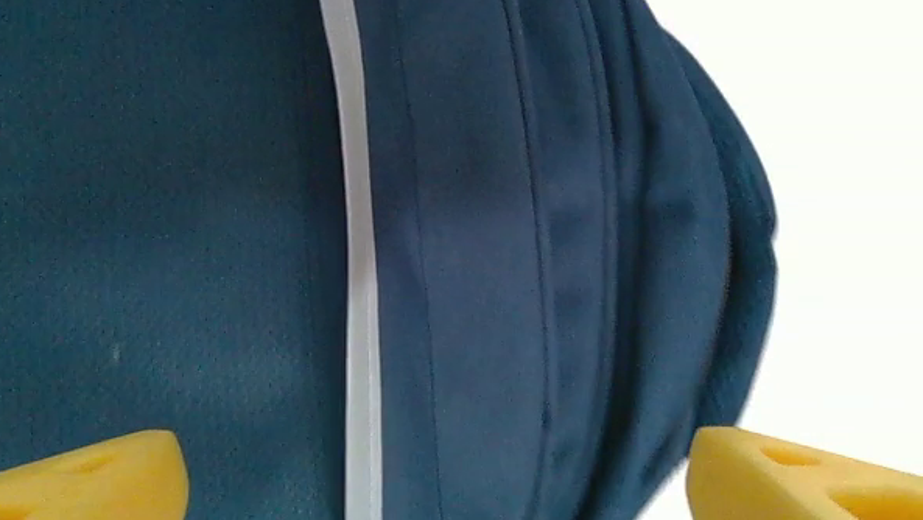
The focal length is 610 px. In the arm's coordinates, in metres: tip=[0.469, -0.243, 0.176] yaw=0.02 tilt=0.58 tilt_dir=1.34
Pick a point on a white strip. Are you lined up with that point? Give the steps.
White strip: pixel (364, 416)
Spot straight below the gripper: (398, 400)
Error right in the image ≈ -0.008 m
Error up in the image ≈ -0.004 m
Image right, in the arm's axes = (cos(yaw), sin(yaw)) = (cos(0.02), sin(0.02)) = (1.000, 0.020)
Image up, in the arm's axes = (-sin(yaw), cos(yaw)) = (-0.020, 1.000)
Move = error right * image right + error up * image up = -0.008 * (1.000, 0.020) + (-0.004) * (-0.020, 1.000) = (-0.008, -0.004) m
Target = tip + move = (0.469, -0.243) + (-0.008, -0.004) = (0.461, -0.247) m
Length of the move = sqrt((-0.008)^2 + (-0.004)^2) = 0.009 m
Lined up (within 0.02 m)? 0.009 < 0.02, so yes
